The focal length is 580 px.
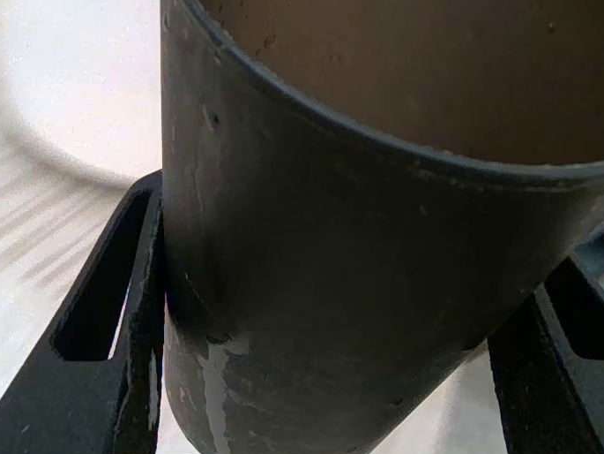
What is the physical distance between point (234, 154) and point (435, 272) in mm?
27

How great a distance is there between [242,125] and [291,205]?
10 mm

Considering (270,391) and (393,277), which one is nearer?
(393,277)

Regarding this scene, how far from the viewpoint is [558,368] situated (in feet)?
0.278

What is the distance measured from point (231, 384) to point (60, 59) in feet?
0.890

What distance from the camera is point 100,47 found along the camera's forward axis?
0.968 feet

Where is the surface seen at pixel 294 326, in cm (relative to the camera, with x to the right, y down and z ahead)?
(-0.1, 1.4, 8.1)

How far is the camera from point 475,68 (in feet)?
0.370

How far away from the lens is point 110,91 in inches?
12.33

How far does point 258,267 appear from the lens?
7.6cm

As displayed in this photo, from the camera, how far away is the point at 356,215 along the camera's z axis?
0.203ft

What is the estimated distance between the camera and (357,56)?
0.400 feet

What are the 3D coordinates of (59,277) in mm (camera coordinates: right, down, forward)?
(-138, 29, 318)

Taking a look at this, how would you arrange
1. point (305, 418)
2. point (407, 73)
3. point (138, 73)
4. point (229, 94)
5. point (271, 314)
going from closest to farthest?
point (229, 94) → point (271, 314) → point (305, 418) → point (407, 73) → point (138, 73)

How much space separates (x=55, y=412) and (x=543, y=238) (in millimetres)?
64

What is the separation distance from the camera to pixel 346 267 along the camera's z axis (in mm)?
69

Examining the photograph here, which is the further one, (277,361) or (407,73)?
(407,73)

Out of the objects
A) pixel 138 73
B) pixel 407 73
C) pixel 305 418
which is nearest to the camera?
pixel 305 418

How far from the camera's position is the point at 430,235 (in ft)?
0.205

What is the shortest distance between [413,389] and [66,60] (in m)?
0.286

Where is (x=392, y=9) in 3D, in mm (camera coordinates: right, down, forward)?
(18, -44, 117)

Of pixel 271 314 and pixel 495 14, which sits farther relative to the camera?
pixel 495 14

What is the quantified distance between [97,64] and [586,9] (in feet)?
0.872
